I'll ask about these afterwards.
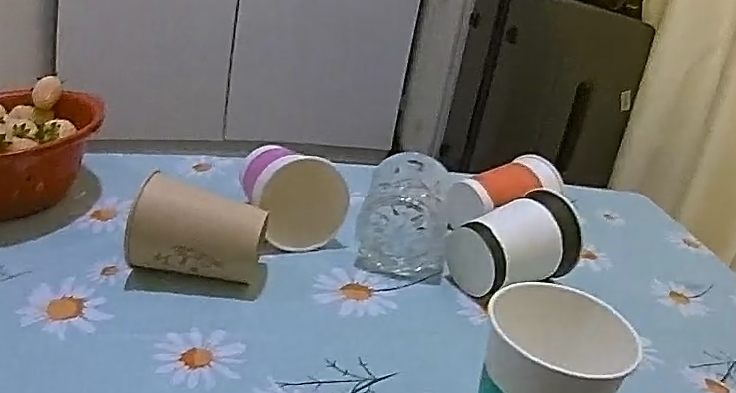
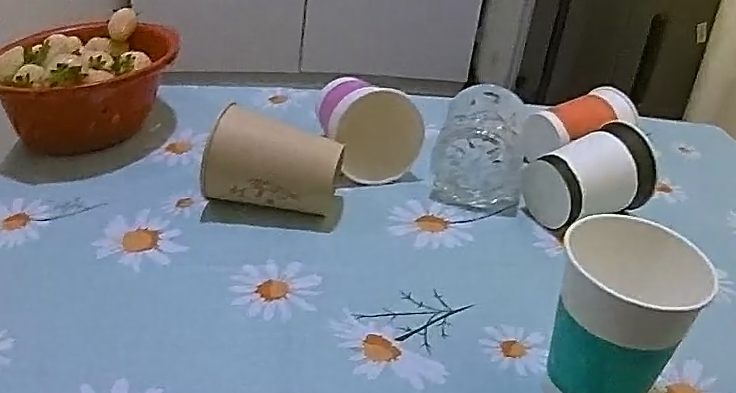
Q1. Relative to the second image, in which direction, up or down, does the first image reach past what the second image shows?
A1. up

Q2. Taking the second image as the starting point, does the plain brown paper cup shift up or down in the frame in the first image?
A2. down

